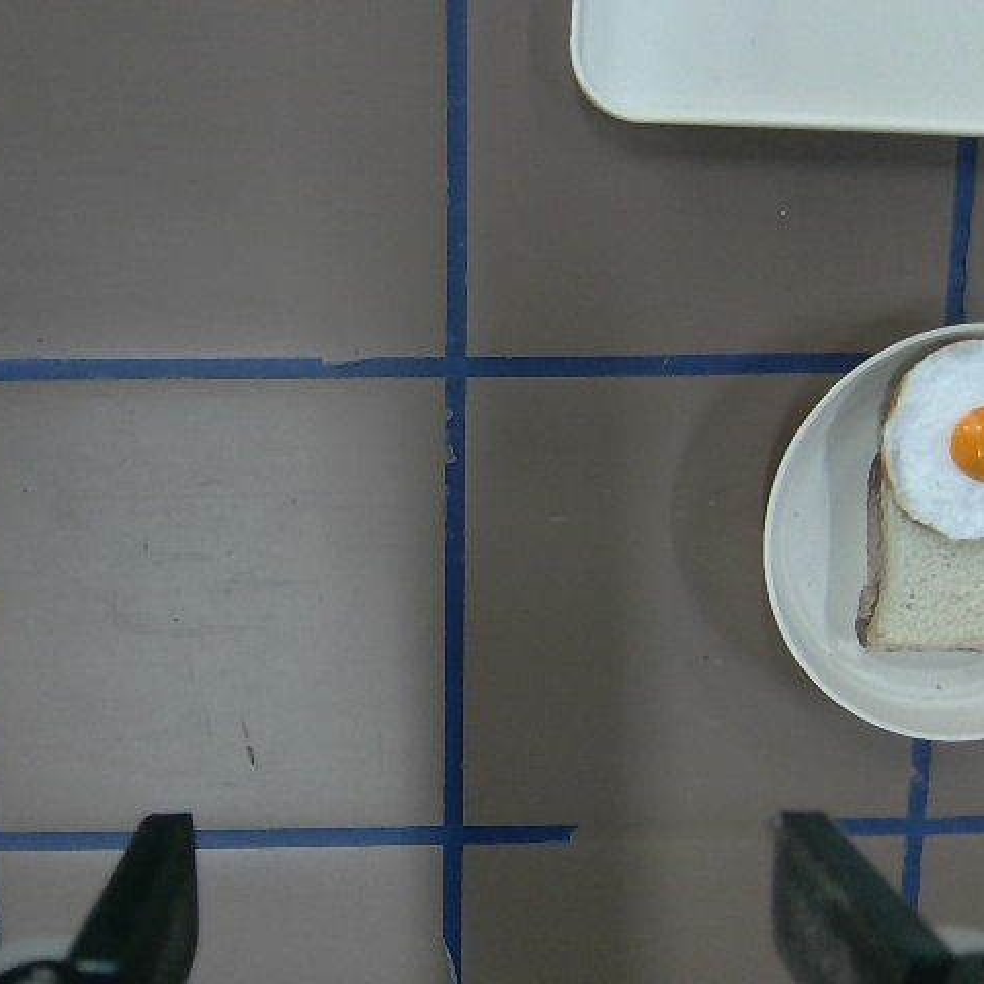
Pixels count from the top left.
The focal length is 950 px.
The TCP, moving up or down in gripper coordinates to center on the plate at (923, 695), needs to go 77 mm down.
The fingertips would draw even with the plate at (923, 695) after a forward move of 307 mm.
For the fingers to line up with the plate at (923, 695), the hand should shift 244 mm right.
